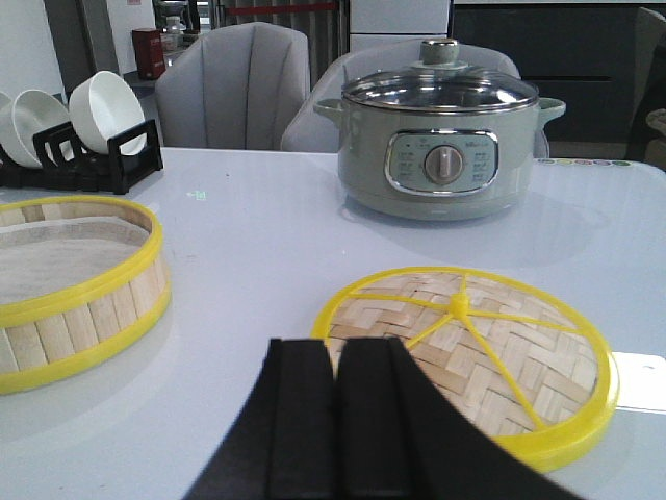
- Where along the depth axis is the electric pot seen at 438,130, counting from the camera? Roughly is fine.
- Around 54 cm.
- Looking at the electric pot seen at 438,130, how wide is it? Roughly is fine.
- Somewhere near 26 cm.
